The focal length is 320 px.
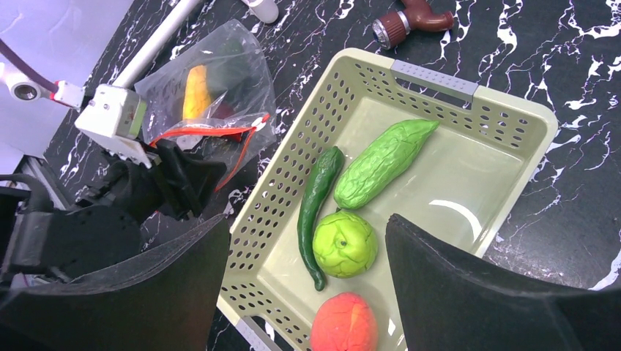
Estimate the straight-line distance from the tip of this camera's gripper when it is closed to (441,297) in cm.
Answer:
7.5

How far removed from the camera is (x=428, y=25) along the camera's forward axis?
367mm

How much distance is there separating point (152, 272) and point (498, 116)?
0.28 metres

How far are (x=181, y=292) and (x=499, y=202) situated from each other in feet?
0.98

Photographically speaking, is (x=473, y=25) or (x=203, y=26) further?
(x=203, y=26)

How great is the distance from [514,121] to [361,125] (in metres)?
0.17

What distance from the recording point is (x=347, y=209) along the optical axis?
1.181ft

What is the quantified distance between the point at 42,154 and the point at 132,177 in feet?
2.19

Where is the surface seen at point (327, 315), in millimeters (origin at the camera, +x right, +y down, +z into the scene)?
(15, 126, 291)

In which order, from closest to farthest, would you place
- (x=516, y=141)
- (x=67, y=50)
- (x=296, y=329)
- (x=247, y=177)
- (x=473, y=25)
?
(x=516, y=141), (x=296, y=329), (x=473, y=25), (x=247, y=177), (x=67, y=50)

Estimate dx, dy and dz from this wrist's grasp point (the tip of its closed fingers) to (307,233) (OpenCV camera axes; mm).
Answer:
(-2, 43, 208)

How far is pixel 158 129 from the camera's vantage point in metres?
0.55

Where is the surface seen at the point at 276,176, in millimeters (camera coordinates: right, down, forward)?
(-37, -2, 343)

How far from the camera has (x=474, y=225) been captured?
0.30 m

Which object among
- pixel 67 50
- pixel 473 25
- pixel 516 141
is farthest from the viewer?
pixel 67 50

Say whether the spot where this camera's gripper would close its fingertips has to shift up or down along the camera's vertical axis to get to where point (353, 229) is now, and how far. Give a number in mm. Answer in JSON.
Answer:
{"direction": "down", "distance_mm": 28}

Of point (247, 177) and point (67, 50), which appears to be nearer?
point (247, 177)

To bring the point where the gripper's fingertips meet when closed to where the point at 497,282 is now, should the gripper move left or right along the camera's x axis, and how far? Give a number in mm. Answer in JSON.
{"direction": "right", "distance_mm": 43}

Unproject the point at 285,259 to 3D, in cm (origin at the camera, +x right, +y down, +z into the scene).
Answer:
(-3.1, 9.8, 38.5)

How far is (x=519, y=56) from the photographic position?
0.33m

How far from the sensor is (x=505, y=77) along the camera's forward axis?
1.086ft

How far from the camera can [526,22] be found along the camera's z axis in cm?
33.6

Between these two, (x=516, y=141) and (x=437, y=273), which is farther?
(x=516, y=141)

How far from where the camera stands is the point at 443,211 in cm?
32.1

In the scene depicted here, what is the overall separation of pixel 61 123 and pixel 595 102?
96.8cm

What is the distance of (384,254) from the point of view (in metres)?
0.34
